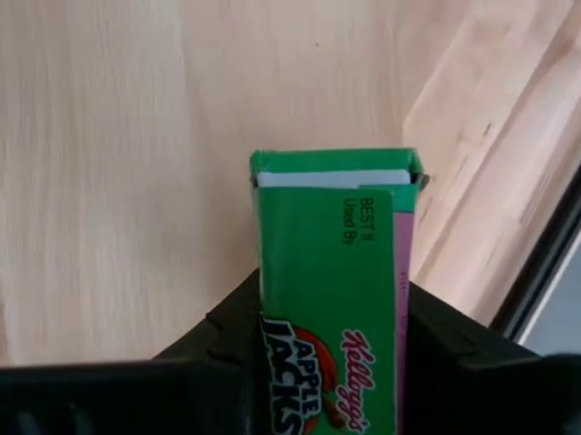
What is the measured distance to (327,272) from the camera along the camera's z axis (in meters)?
0.065

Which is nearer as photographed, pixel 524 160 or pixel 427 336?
pixel 427 336

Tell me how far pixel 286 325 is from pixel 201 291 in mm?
133

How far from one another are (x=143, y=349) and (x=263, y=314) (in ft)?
0.472

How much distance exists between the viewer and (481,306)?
1.259ft

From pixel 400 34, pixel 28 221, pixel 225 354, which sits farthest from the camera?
pixel 400 34

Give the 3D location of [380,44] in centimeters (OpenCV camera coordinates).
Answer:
(4.6, -8.8, 19.9)

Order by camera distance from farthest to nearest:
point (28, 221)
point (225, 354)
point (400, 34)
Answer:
1. point (400, 34)
2. point (28, 221)
3. point (225, 354)

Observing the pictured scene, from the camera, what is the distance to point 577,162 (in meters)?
0.395

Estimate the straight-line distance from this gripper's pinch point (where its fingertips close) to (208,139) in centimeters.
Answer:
10.8

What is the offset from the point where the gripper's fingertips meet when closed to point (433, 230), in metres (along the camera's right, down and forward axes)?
(0.125, -0.006, 0.262)

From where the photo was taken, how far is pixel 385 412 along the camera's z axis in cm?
6.5

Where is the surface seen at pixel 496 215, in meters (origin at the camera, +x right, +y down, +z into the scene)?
(0.201, -0.002, 0.382)

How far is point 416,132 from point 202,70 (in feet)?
0.783

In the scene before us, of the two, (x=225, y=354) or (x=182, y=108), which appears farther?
(x=182, y=108)

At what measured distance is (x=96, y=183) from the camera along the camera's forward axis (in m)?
0.179

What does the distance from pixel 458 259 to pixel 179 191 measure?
0.292m

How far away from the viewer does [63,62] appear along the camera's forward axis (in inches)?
6.84

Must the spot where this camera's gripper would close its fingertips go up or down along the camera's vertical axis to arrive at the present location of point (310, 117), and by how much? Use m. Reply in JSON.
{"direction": "up", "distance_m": 0.068}

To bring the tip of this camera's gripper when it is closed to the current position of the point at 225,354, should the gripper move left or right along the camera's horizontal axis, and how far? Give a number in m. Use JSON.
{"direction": "left", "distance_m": 0.020}

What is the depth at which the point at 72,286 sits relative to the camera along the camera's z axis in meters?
0.179

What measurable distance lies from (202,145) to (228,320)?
5.11 inches

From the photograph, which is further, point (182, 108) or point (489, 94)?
point (489, 94)

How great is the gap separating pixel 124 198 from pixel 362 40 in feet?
0.460

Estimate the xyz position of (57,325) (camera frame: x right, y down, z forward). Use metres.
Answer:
(-0.107, 0.050, 0.179)

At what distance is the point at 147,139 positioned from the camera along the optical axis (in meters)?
0.182

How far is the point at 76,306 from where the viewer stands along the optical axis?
18.0cm
